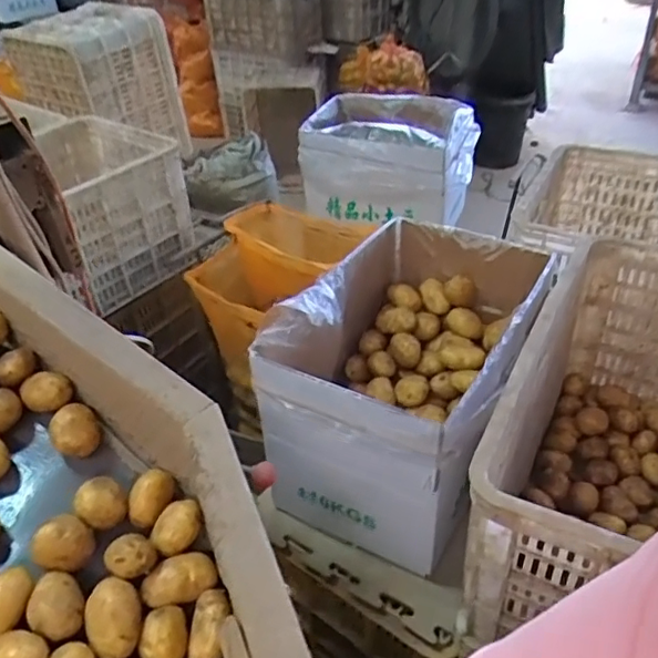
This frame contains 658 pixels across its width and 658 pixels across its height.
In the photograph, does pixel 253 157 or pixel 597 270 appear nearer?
pixel 597 270

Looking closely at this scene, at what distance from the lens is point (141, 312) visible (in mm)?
1452

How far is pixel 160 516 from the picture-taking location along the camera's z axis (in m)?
0.580

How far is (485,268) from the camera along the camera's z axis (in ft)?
3.223

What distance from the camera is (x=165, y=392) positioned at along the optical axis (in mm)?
602

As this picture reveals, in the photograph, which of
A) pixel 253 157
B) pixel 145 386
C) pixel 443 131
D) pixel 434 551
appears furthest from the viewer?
pixel 253 157

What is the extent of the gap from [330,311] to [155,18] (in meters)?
1.423

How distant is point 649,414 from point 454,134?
0.955 meters

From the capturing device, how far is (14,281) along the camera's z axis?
66.0cm

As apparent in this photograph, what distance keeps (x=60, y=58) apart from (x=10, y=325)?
1310 mm

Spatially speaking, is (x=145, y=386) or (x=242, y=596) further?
(x=145, y=386)

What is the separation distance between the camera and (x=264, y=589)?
1.563 feet

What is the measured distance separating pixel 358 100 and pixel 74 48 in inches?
30.74

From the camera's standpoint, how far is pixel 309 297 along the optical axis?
80.8 centimetres

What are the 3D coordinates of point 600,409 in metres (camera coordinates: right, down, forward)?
(0.423, 0.125, 0.978)

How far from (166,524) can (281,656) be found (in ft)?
0.586

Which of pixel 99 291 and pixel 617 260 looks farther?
pixel 99 291

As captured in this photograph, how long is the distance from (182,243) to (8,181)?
75.8cm

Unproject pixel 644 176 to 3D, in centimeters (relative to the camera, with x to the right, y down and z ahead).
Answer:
(59.4, -28.7, 118.7)

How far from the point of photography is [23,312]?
0.657m

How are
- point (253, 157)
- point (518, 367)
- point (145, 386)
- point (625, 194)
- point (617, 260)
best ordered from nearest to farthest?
1. point (145, 386)
2. point (518, 367)
3. point (617, 260)
4. point (625, 194)
5. point (253, 157)

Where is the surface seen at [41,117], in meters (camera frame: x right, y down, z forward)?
(-0.724, -0.532, 1.585)

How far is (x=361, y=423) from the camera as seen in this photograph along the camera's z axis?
69.5cm
